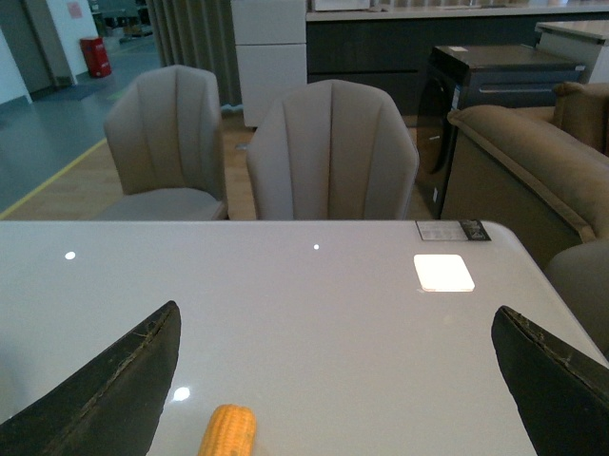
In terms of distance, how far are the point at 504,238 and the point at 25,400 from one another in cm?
84.1

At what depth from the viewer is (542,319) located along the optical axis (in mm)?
580

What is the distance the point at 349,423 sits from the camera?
17.21 inches

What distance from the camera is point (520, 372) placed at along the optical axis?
87mm

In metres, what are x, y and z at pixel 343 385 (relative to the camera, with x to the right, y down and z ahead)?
(0.049, 0.196, 0.485)

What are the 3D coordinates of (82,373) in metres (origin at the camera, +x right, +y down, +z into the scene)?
(-0.043, 0.027, 0.072)

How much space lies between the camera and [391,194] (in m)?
1.011

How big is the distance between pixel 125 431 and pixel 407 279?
24.83 inches

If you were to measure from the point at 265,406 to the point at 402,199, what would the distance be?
0.693m

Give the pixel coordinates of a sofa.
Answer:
[533, 161]

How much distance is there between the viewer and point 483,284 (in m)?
0.653

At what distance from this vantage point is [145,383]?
8.1cm

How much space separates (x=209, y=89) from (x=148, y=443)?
1.239m

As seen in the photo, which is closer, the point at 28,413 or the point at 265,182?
the point at 28,413

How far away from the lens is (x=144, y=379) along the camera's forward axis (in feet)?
0.263

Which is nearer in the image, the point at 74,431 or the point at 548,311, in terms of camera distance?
the point at 74,431

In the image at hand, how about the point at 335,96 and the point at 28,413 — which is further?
the point at 335,96

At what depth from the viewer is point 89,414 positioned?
2.53 inches
